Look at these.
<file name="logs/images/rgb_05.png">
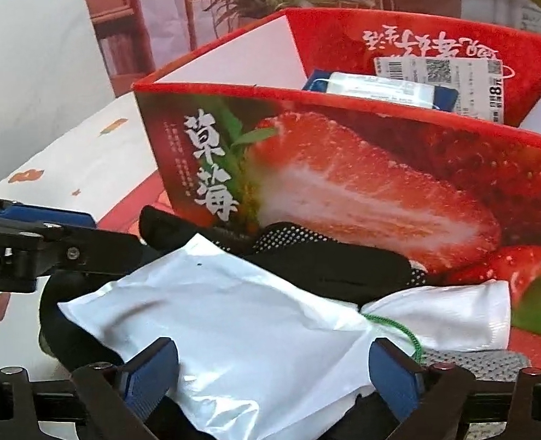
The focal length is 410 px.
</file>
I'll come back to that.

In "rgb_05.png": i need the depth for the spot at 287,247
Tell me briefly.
Estimated at 260 mm.
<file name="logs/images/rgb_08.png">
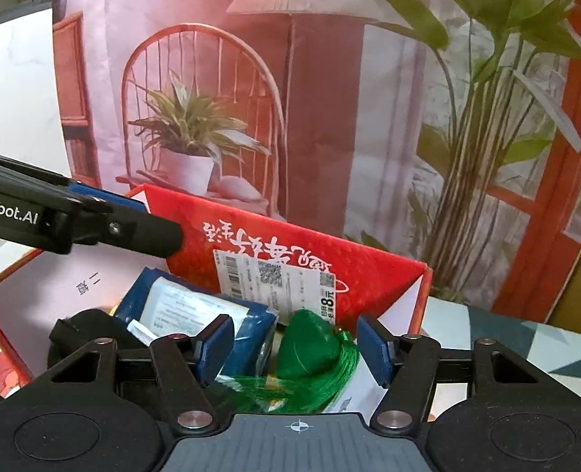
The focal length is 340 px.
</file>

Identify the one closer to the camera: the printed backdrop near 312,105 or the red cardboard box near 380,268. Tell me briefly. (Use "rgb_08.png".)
The red cardboard box is closer to the camera.
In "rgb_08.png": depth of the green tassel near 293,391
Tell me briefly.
I'd say 244 mm.
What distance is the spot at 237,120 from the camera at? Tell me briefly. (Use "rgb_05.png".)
I'd say 239 mm.
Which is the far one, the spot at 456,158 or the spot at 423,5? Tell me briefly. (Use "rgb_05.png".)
I think the spot at 423,5.
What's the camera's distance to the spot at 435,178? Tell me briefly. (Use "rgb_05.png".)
It's 195 mm away.
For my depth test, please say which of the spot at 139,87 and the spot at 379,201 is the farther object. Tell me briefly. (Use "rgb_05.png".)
That would be the spot at 139,87.
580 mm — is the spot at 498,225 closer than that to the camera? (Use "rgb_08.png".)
yes
